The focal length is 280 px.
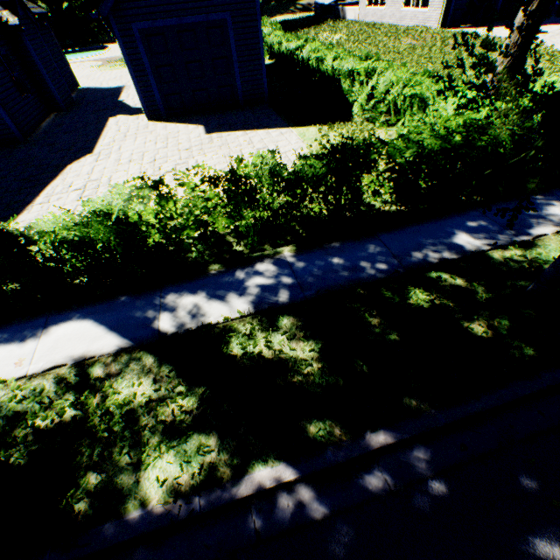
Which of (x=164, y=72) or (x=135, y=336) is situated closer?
(x=135, y=336)

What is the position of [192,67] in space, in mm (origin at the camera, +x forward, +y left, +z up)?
(11000, 3420, 8336)

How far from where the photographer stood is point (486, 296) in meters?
4.12

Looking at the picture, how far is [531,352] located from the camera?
3486mm

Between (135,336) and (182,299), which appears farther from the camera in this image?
(182,299)

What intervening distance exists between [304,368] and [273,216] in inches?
109

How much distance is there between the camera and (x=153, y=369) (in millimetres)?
3709

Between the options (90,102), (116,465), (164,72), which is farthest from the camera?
(90,102)

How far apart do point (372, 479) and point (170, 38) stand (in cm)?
1406

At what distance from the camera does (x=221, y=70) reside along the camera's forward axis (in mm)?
11305

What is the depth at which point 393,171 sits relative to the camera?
15.9 ft

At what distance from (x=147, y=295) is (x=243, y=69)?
440 inches

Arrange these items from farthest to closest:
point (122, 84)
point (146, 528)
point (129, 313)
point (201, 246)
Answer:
point (122, 84) > point (201, 246) > point (129, 313) > point (146, 528)

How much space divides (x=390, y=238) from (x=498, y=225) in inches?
80.4

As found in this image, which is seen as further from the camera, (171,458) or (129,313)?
(129,313)

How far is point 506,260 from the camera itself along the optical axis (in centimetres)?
454

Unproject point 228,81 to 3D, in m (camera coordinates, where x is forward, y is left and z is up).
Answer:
(11.62, 2.13, 8.23)

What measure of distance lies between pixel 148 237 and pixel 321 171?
3.31 meters

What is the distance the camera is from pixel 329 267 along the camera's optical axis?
4801mm

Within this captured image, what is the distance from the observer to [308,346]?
12.4 ft

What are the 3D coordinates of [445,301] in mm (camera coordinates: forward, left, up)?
(4117, -2438, -315)

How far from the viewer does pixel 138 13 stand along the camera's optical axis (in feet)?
31.4

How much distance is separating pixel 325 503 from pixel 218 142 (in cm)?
997
